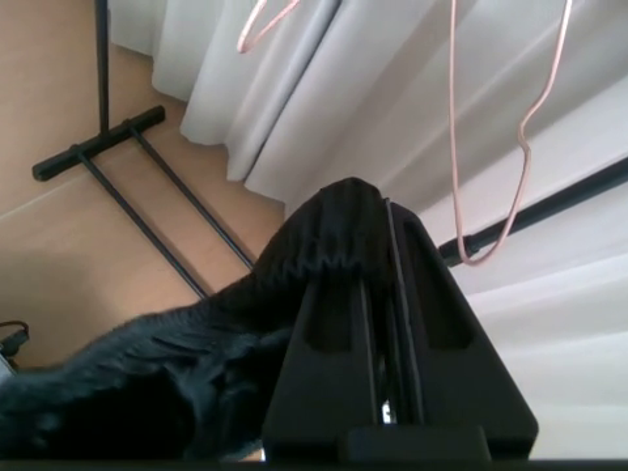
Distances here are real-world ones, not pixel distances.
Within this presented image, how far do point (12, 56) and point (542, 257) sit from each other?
151.4 cm

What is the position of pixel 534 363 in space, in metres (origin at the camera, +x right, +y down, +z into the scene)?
(0.509, 0.294, 0.942)

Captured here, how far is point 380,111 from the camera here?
2.807 ft

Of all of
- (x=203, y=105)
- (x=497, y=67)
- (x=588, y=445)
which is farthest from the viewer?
(x=203, y=105)

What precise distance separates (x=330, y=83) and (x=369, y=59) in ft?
0.343

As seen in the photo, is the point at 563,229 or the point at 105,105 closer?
the point at 563,229

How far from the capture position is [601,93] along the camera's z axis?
20.85 inches

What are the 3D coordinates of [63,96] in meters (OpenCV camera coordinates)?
(-0.740, -0.413, 1.302)

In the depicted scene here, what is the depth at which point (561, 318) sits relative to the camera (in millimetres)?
829

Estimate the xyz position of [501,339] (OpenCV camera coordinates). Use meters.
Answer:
(0.453, 0.251, 0.992)

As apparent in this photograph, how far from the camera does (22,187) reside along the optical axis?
1.162 m

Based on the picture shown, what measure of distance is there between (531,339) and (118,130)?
4.133ft

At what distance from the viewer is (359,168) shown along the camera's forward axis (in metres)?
1.004

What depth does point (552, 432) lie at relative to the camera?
41.71 inches

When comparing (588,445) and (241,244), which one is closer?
(588,445)

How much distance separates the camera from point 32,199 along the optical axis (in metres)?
1.160

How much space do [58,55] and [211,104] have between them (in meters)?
0.538

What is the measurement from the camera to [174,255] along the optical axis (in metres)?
1.257

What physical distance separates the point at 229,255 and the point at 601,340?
981 mm

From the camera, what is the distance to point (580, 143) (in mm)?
611

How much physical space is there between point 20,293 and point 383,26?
103.6 cm

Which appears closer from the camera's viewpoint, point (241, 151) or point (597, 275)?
point (597, 275)

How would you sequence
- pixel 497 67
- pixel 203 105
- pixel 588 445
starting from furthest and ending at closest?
pixel 203 105 > pixel 588 445 > pixel 497 67
